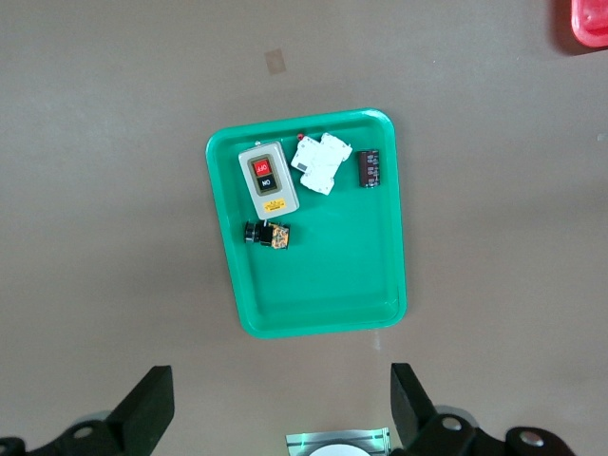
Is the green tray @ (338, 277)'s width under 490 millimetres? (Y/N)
Y
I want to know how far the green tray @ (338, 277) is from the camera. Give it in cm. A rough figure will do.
approx. 59 centimetres
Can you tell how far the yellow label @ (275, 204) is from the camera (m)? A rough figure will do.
approx. 0.52 metres
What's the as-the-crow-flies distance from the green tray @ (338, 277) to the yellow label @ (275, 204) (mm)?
approx. 165 millimetres
